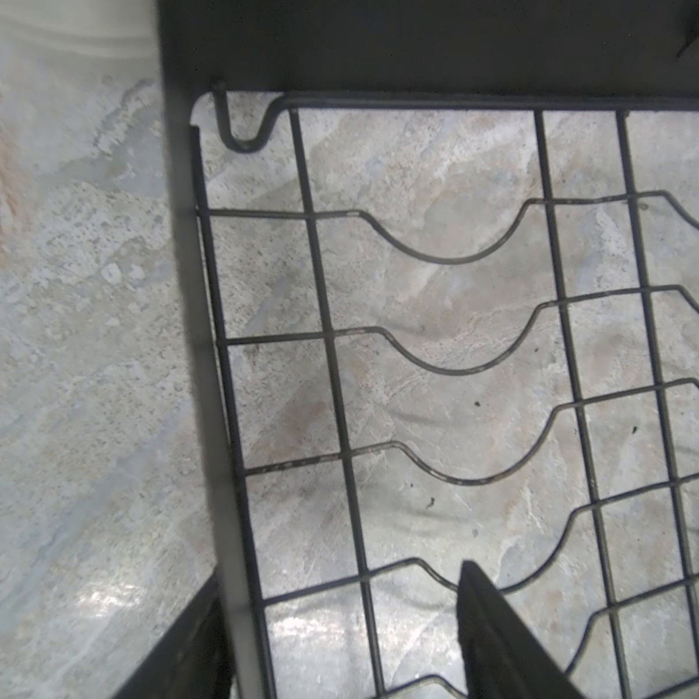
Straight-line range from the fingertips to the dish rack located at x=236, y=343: 8.2 centimetres.
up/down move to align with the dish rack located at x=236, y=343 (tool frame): Up by 3.0 centimetres.
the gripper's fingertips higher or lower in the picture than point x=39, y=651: Higher.
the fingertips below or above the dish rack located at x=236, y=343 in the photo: Below.
